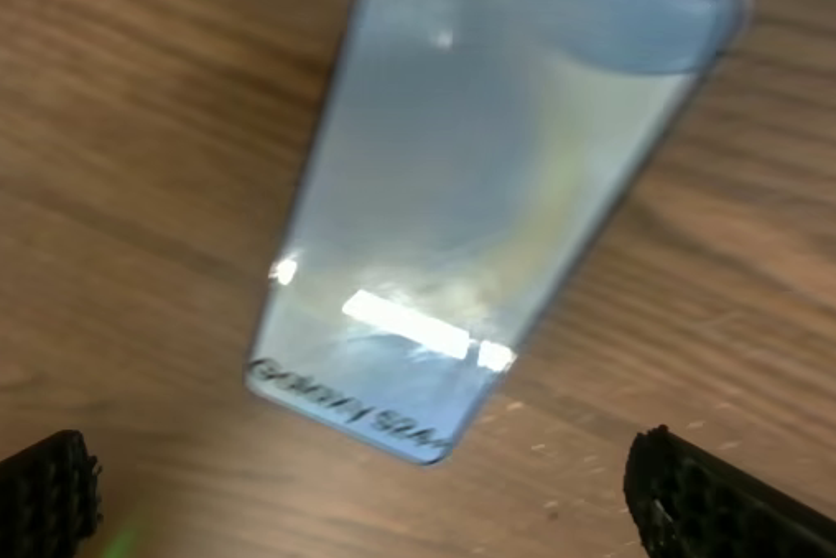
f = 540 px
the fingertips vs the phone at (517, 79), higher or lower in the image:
Lower.
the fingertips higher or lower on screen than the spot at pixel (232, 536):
Higher.
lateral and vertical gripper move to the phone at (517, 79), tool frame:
4.1 centimetres right / 5.8 centimetres up.
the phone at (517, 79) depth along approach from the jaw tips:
6.3 centimetres.
